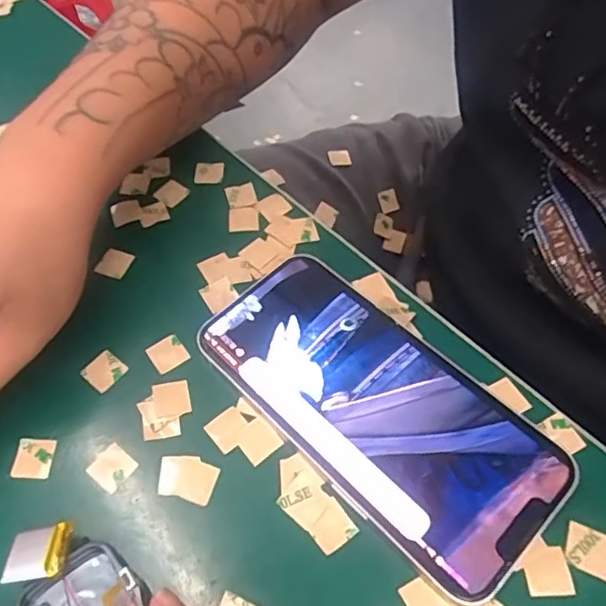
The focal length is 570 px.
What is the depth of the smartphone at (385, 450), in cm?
23.2
